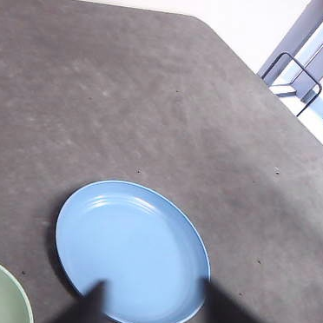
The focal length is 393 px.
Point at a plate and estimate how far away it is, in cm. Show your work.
Position in the image: (131, 250)
Edges: (65, 200), (200, 308)
Span in pixels = √((200 - 65)² + (308 - 200)²) = 173 px
Real span ≈ 19.9 cm
Distance from the camera = focal length · real span / span in pixels = 393 · 19.9 / 173 = 45.2 cm
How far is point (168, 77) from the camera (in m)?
0.820
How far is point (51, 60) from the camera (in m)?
0.657
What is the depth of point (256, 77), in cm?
106.0
